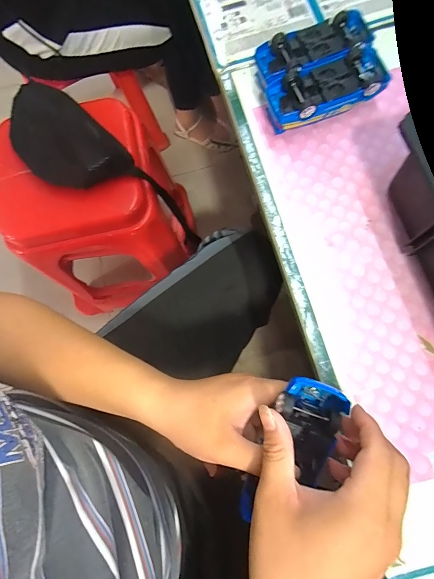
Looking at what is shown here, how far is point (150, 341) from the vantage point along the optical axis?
0.43 metres

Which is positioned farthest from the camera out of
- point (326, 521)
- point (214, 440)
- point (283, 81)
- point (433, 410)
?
point (283, 81)

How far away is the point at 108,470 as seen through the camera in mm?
297

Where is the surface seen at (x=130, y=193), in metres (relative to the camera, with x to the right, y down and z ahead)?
(-0.162, -0.179, 0.602)

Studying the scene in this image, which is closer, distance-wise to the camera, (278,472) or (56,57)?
(278,472)

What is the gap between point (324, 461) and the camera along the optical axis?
0.870 feet

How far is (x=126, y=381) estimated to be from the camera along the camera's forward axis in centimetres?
29.0

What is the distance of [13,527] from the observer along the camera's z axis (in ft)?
0.66

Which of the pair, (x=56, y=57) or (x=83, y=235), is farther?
(x=56, y=57)

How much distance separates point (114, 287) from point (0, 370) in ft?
2.09

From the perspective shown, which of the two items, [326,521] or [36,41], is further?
[36,41]

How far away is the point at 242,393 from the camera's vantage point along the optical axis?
273mm

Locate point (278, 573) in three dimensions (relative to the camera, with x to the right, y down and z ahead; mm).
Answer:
(36, 167, 189)

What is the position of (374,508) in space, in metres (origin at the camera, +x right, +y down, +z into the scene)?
(0.092, 0.128, 0.188)

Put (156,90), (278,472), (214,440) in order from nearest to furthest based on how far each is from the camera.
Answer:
(278,472) < (214,440) < (156,90)

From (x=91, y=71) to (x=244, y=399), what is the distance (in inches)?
38.37

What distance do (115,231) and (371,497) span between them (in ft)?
1.92

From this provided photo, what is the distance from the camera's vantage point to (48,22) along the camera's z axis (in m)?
0.79

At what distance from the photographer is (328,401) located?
0.27 m

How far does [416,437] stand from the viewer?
302 millimetres

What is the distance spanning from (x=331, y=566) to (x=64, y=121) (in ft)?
2.32

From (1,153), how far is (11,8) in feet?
1.17

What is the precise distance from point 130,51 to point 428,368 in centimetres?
96.8
